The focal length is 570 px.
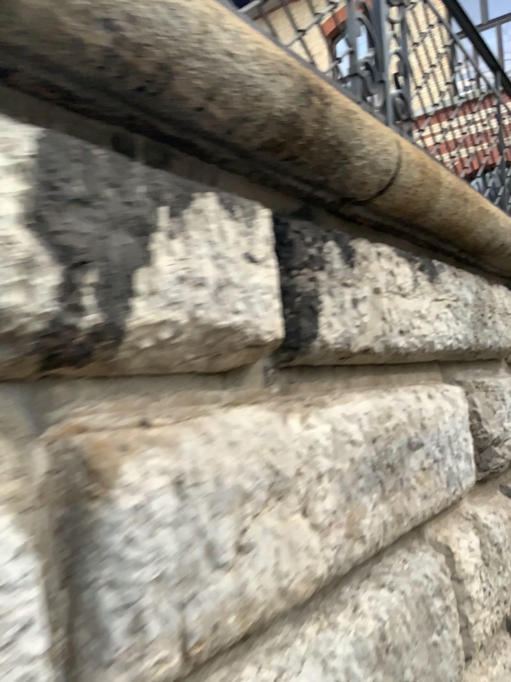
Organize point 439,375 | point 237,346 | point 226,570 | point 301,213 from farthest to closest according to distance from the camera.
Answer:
point 439,375 → point 301,213 → point 237,346 → point 226,570

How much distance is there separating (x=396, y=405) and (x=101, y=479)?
913 mm

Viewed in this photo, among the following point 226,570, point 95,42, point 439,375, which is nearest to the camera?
point 95,42

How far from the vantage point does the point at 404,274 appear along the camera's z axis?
1.65 m

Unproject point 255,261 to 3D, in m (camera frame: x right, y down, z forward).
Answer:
(0.00, -0.14, 1.07)

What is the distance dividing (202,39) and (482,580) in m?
1.69

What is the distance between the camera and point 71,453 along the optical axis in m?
0.77

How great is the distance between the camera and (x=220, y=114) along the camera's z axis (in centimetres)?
94

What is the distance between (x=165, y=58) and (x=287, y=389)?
0.69 m

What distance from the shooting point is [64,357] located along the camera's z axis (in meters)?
0.76

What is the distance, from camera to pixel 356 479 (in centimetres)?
125

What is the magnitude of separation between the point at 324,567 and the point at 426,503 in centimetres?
58

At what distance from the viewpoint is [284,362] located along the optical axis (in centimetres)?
123

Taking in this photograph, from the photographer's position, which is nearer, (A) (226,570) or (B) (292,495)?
(A) (226,570)

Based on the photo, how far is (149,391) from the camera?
3.07 feet

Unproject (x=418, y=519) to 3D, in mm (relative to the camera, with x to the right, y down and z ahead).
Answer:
(435, 494, 1518)

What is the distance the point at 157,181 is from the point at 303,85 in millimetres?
361

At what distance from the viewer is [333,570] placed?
3.65ft

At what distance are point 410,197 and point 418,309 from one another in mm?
326

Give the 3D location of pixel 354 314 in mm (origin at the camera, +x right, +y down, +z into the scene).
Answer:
(240, -46, 1372)

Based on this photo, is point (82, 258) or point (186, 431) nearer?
point (82, 258)

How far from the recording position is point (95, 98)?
852 millimetres

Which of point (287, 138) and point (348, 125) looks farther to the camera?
point (348, 125)
